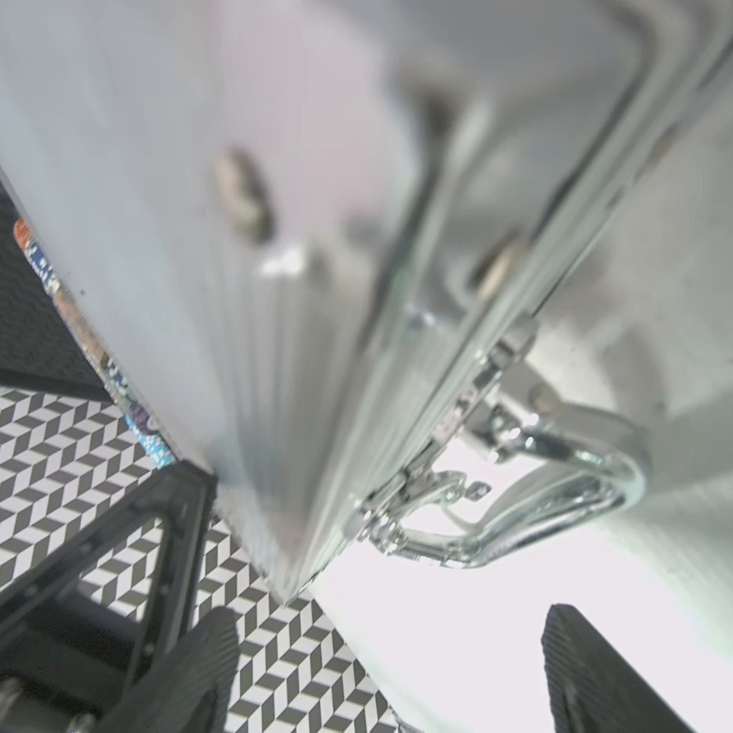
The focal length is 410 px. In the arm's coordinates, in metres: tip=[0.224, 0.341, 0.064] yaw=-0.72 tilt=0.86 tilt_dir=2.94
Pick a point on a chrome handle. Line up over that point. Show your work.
Chrome handle: at (547, 507)
Going straight down, the gripper lands at: (511, 451)
Gap right in the image ~ 0.016 m
Gap up in the image ~ -0.006 m
Image right, in the arm's axes = (cos(yaw), sin(yaw)) = (cos(-0.72), sin(-0.72)) = (0.752, -0.659)
Image up, in the arm's axes = (-sin(yaw), cos(yaw)) = (0.659, 0.752)
Move = gap right * image right + gap up * image up = 0.016 * (0.752, -0.659) + (-0.006) * (0.659, 0.752) = (0.008, -0.015) m
New position = tip + move = (0.224, 0.341) + (0.008, -0.015) = (0.232, 0.326) m
Length of the move = sqrt(0.008**2 + (-0.015)**2) = 0.017 m
Lined up already (within 0.02 m)? 0.017 < 0.02, so yes
